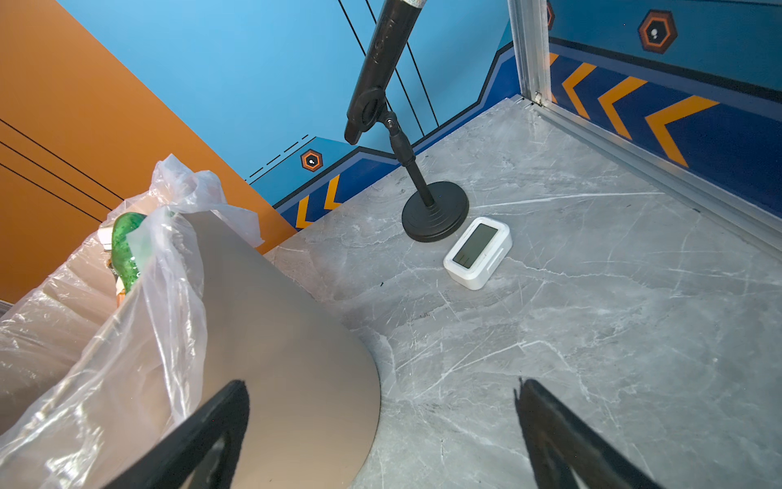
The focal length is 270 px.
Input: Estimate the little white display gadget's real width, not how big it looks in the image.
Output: 5.8 centimeters
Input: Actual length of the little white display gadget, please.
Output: 9.3 centimeters
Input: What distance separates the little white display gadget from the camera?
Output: 34.8 centimeters
